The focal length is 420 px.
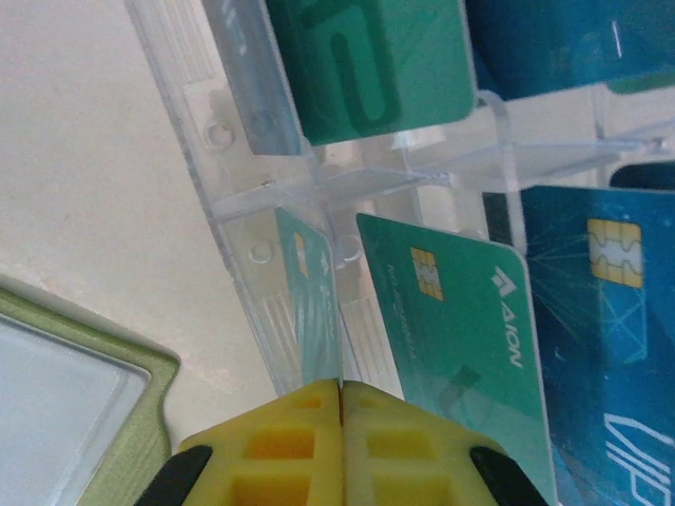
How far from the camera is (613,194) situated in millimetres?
63

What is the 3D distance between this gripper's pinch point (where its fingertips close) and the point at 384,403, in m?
0.018

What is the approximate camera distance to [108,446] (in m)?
0.140

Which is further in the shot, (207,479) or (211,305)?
(211,305)

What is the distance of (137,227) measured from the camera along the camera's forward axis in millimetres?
123

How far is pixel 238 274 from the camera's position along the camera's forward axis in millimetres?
132

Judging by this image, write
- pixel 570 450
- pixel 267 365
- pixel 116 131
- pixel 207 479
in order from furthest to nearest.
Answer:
1. pixel 267 365
2. pixel 116 131
3. pixel 570 450
4. pixel 207 479

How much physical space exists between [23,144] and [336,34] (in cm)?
9.6

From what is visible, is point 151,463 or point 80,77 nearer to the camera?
point 80,77

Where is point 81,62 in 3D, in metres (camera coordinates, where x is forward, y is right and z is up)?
(0.108, -0.067, 0.050)

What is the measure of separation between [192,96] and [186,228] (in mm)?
38

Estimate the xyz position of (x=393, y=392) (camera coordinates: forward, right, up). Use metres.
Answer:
(0.155, 0.022, -0.052)

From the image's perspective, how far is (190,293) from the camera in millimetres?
132

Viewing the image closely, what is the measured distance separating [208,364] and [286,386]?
28 mm

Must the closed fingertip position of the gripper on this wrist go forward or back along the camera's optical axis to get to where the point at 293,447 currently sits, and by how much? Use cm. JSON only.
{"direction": "back", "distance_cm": 2.2}

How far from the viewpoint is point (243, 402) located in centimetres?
14.6

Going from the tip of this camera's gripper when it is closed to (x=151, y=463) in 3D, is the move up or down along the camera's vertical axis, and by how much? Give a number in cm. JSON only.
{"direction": "down", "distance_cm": 4.1}

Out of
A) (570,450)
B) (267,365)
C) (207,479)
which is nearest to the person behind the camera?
(207,479)

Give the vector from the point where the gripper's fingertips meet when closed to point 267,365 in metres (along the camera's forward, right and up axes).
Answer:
(0.050, -0.025, -0.005)

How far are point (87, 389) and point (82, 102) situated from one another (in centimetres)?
8.9

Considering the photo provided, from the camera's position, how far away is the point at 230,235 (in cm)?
12.8

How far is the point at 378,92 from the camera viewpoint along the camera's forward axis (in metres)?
0.068

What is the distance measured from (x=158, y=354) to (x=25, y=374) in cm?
3.9

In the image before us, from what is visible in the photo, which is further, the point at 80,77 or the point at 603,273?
the point at 80,77

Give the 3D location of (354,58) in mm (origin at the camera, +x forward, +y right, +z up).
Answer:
(68, 3, 32)

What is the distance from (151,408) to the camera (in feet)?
0.458

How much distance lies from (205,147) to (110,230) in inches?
1.49
